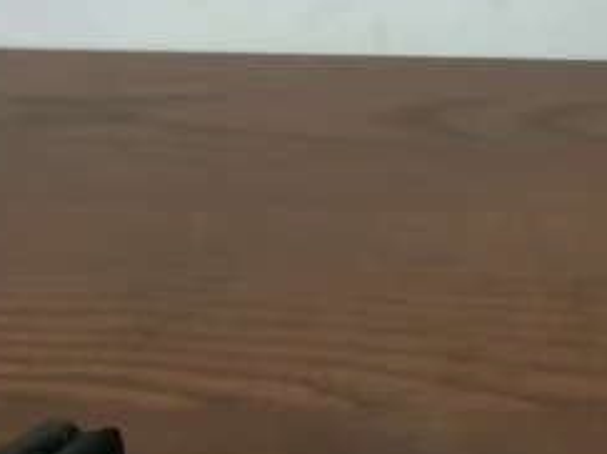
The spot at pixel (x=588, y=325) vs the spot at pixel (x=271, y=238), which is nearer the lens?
spot at pixel (x=588, y=325)
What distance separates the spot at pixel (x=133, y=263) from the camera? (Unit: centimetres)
42.1
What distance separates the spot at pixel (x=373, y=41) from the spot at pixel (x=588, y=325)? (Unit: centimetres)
33.2
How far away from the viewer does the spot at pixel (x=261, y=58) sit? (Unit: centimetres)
62.4
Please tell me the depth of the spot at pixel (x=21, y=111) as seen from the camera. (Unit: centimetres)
57.4
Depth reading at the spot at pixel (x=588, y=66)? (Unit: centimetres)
57.2
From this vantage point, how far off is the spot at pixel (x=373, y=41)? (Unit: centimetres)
61.2
